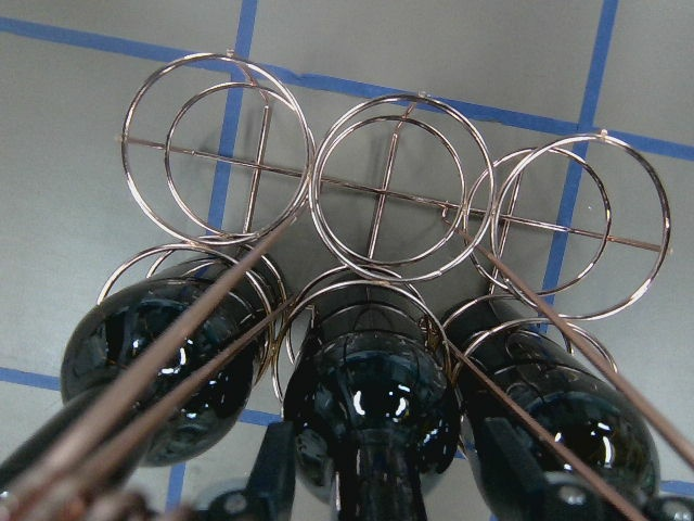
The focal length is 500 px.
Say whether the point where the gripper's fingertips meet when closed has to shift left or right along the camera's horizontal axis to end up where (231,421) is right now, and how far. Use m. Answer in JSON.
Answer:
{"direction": "left", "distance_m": 0.058}

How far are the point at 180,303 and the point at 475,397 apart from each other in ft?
0.449

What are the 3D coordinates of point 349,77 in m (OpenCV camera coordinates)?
(-0.002, -0.120, 0.334)

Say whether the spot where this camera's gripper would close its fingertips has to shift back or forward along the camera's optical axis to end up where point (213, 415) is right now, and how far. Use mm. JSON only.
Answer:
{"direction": "forward", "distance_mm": 27}

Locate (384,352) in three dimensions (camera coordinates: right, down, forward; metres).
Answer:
(0.012, 0.036, 0.190)

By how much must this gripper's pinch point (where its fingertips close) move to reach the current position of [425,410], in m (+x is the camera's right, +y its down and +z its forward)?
(0.015, -0.005, 0.019)

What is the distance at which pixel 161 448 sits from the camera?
18.0 centimetres

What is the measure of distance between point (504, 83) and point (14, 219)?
0.347 meters

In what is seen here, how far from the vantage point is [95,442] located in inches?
4.99

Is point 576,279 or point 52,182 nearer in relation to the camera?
point 576,279

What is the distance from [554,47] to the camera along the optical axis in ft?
1.094

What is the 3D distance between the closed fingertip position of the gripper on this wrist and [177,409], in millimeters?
73

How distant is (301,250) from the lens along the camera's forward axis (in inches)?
13.67

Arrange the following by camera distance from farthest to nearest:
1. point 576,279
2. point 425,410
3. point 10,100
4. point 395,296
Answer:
point 10,100 > point 576,279 > point 395,296 > point 425,410

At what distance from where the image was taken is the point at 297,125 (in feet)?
1.106

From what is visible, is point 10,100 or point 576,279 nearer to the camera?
point 576,279

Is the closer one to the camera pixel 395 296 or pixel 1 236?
pixel 395 296

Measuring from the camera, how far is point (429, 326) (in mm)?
272

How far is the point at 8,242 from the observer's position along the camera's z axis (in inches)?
13.56

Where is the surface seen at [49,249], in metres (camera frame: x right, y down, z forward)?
(-0.210, -0.006, 0.345)

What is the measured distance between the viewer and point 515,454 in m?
0.130

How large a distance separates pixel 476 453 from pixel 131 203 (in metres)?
0.269

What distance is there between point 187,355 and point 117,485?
0.056 metres

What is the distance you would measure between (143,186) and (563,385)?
0.285 meters

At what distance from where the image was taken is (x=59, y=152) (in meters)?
0.338

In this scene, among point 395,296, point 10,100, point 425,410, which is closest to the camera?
point 425,410

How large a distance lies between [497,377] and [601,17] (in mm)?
258
